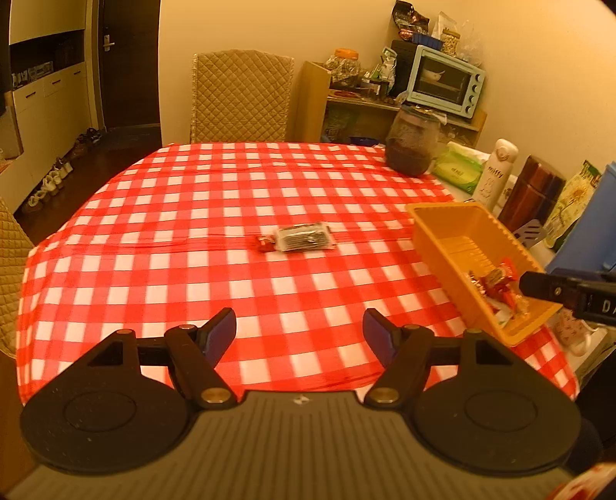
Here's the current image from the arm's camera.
**Estimate depth: the small red candy at column 265, row 242.**
390 millimeters.

**I'm trying to figure out if the spot at column 521, row 151 or the flat packet at column 304, row 239 is closer to the camera. Which?**
The flat packet at column 304, row 239.

**Report the depth value at the spot at column 72, row 327.**
254 millimeters.

**depth of the spot at column 301, row 132**
1308 millimeters.

**From the camera, how far is the spot at column 100, row 312?**
280 millimeters.

**Which of the two, the spot at column 453, row 95 or the spot at column 318, row 325, is further from the camera?**
The spot at column 453, row 95.

